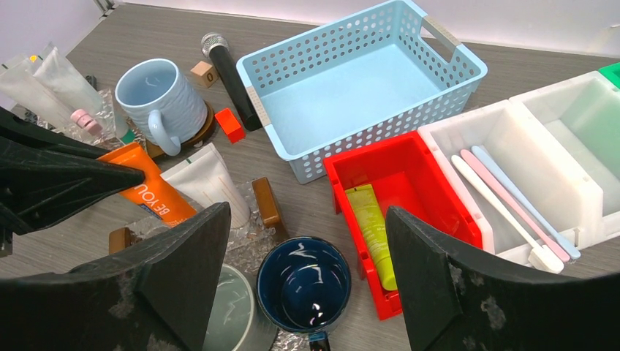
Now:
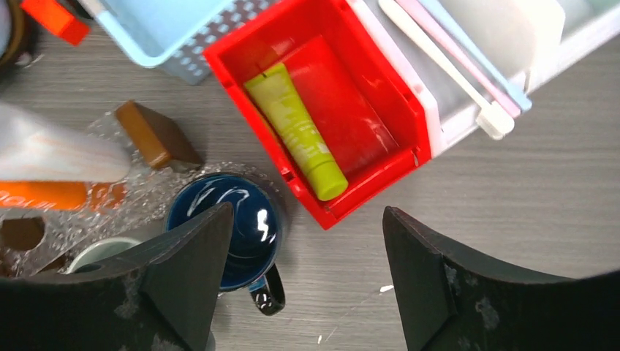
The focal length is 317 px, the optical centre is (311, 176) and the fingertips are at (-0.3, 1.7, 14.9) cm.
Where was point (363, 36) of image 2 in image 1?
[438, 172]
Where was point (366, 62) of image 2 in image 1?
[438, 191]
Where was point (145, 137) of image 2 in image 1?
[267, 201]
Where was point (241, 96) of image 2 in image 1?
[343, 194]
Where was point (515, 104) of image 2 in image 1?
[564, 251]
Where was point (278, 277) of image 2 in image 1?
[329, 350]
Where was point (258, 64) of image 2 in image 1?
[352, 181]
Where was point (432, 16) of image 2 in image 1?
[493, 175]
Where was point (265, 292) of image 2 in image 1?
[321, 348]
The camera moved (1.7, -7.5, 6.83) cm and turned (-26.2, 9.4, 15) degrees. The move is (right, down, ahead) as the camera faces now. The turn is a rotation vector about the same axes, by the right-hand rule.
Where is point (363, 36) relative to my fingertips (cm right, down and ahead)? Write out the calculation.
Match in image 1: (438, 172)
Lens distortion: small
Without the rotation = (438, 172) rotated by (26.2, -9.4, -15) degrees = (368, -10)
Disparity in y = -10 − 36 = -46 px
Pixels from centre = -10 − 176 = -186 px
Depth = (focal length × move down − pixels from centre × move ahead) / disparity = (317 × (-7.5) − (-186) × 6.83) / (-46) = (-2377.5 − (-1270.38)) / (-46) = -1107.12 / (-46) = 24.1 cm
Right of the camera = (x − centre x) × depth / focal length = (363 − 311) × 24.1 / 317 = 4.0 cm
Down from the camera = (y − centre y) × depth / focal length = (36 − 176) × 24.1 / 317 = -10.6 cm
Offset = (right, down, depth) − fingertips = (4.0, -10.6, 24.1) − (-0.3, 1.7, 14.9) = (4.3, -12.3, 9.2) cm
Between the fingers? no
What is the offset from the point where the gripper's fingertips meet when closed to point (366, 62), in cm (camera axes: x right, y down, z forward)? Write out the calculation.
Match in image 1: (438, 191)
Lens distortion: small
Without the rotation = (438, 191) rotated by (26.2, -9.4, -15) degrees = (371, 13)
Disparity in y = 13 − 62 = -49 px
Pixels from centre = 13 − 176 = -163 px
Depth = (focal length × move down − pixels from centre × move ahead) / disparity = (317 × (-7.5) − (-163) × 6.83) / (-49) = (-2377.5 − (-1113.29)) / (-49) = -1264.21 / (-49) = 25.8 cm
Right of the camera = (x − centre x) × depth / focal length = (366 − 311) × 25.8 / 317 = 4.5 cm
Down from the camera = (y − centre y) × depth / focal length = (62 − 176) × 25.8 / 317 = -9.3 cm
Offset = (right, down, depth) − fingertips = (4.5, -9.3, 25.8) − (-0.3, 1.7, 14.9) = (4.8, -11.0, 10.9) cm
Between the fingers? no
